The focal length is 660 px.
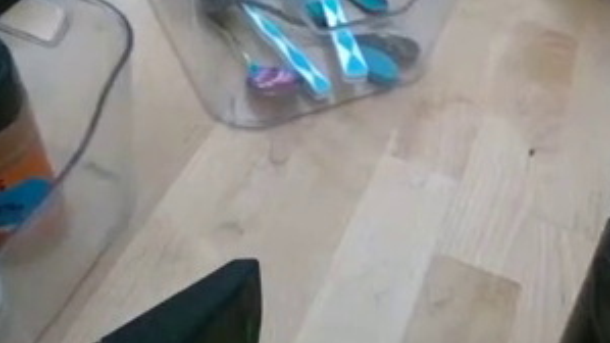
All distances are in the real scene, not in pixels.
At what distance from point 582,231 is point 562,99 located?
0.336 feet

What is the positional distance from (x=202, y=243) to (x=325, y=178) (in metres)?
0.076

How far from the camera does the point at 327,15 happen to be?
0.337 m

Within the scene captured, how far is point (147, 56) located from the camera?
0.412m

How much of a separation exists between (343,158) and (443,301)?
9.9 centimetres

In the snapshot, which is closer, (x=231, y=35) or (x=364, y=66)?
(x=231, y=35)

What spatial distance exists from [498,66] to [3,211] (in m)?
0.305

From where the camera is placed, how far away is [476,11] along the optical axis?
463 millimetres

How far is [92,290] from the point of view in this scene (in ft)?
1.039

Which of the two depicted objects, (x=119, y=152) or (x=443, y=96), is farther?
(x=443, y=96)

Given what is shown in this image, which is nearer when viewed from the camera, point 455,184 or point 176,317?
point 176,317

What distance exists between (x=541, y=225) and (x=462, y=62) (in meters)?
0.129

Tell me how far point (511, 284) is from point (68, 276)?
214 mm

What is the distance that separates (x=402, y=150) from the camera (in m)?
0.380

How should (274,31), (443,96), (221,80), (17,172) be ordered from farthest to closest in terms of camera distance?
(443,96), (221,80), (274,31), (17,172)

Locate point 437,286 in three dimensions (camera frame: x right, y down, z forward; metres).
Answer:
(0.067, 0.058, 0.329)

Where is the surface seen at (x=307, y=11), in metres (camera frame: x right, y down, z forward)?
(0.002, -0.080, 0.328)

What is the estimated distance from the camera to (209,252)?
333 millimetres

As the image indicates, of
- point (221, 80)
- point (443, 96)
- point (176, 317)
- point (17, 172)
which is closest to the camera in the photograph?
point (176, 317)

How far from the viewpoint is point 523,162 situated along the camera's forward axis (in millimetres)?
381

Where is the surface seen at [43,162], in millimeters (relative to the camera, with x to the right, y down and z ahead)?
(-114, -4, 302)

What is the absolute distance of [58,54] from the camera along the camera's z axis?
317 millimetres

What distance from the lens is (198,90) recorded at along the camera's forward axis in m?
0.388
